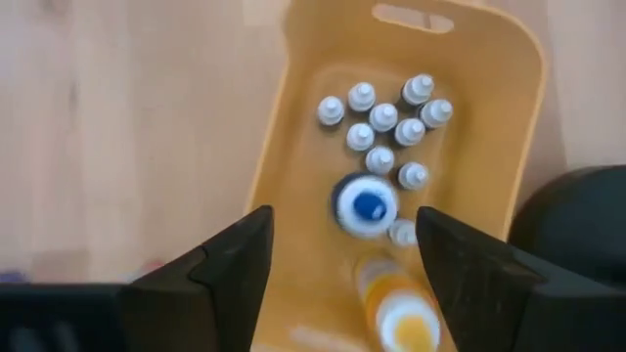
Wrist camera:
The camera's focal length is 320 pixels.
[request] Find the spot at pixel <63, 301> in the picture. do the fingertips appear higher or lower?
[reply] Higher
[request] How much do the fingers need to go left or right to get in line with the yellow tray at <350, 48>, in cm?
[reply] 1.6 centimeters to the right
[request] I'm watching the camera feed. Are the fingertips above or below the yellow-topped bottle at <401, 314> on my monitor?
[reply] Above
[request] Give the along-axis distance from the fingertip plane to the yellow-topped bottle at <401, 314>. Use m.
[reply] 0.016 meters
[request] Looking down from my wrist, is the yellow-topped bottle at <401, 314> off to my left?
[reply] No
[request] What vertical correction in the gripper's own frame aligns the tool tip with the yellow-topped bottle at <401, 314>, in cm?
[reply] 5.3 centimeters down
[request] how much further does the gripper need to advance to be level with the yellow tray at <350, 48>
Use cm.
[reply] 14.2 centimeters
